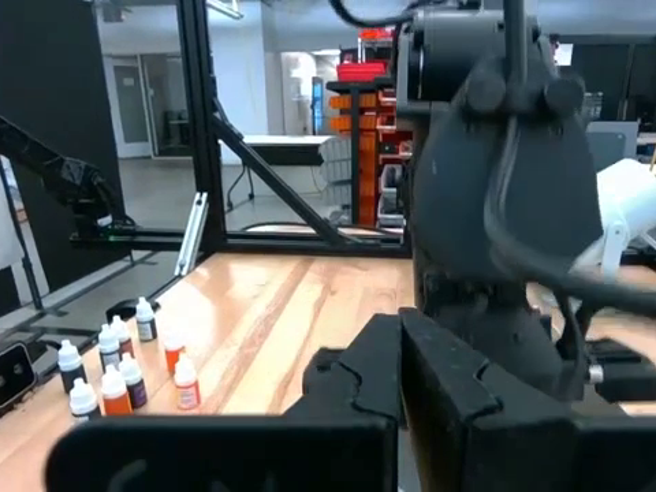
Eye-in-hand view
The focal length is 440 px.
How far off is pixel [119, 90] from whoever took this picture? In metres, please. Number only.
4.68
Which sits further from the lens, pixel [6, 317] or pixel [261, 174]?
pixel [6, 317]
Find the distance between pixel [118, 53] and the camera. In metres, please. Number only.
4.59
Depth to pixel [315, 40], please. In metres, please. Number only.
4.54
